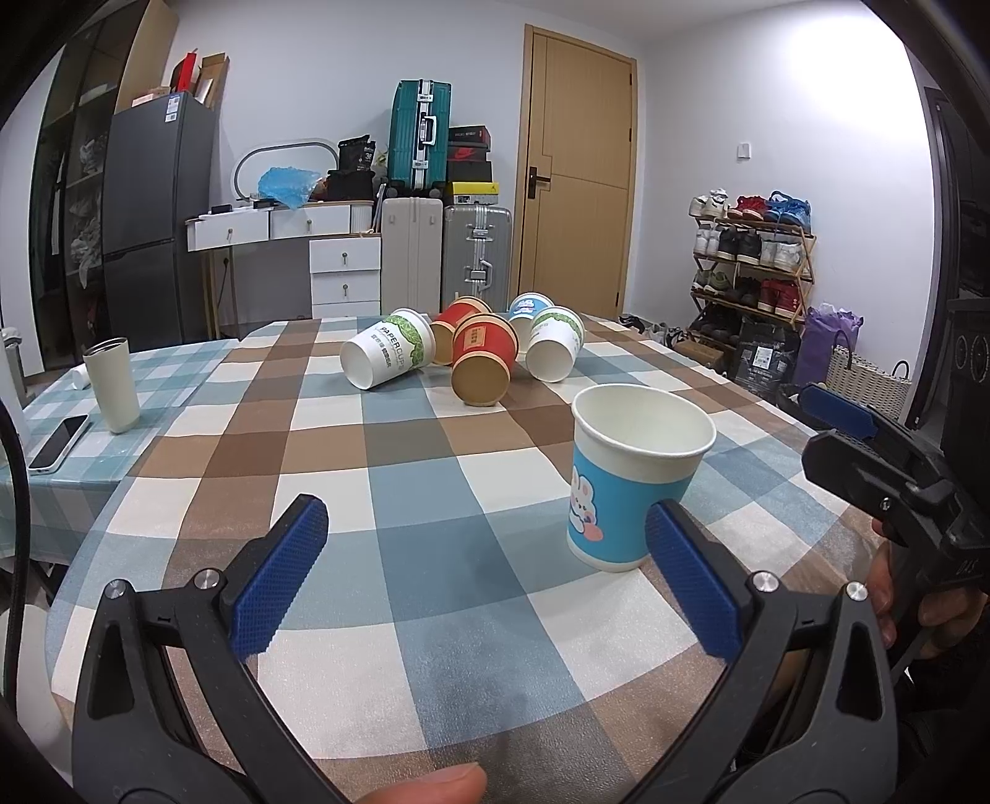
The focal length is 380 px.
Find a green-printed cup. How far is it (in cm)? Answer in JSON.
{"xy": [386, 355], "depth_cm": 36.6}
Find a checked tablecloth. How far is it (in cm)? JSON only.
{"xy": [408, 494], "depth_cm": 23.4}
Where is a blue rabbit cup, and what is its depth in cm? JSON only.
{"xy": [632, 476], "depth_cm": 14.9}
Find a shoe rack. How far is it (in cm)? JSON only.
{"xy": [752, 259], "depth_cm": 142.7}
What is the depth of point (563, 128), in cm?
213.8
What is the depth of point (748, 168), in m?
1.534
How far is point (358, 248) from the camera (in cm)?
164.3
